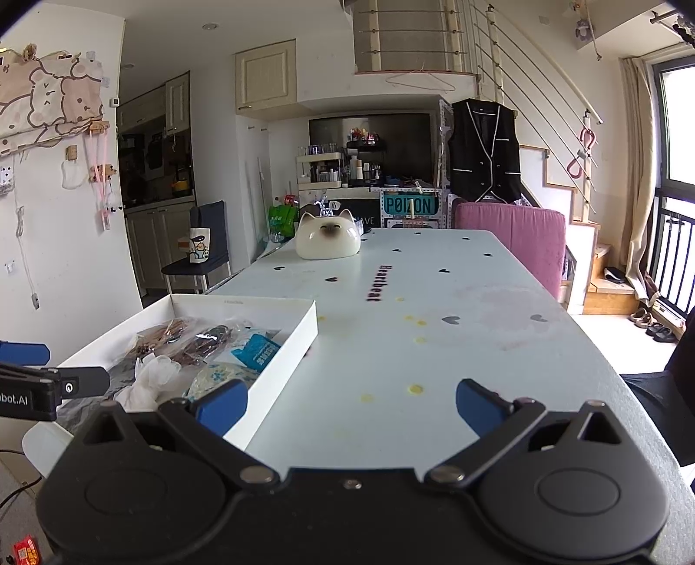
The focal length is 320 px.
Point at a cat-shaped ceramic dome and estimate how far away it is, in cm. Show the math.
Position in the image: (324, 236)
Opposite edges: (295, 237), (358, 232)
Size in pixels = √((358 − 295)² + (237 − 232)²) = 63 px
Real size ≈ 16.9 cm
Depth = focal length × real size ÷ size in pixels = 320 × 16.9 ÷ 63 = 85.8 cm
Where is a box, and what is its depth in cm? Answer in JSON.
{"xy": [302, 328], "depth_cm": 38.8}
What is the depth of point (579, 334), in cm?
40.7
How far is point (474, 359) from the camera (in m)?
0.377
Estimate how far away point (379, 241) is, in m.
1.003
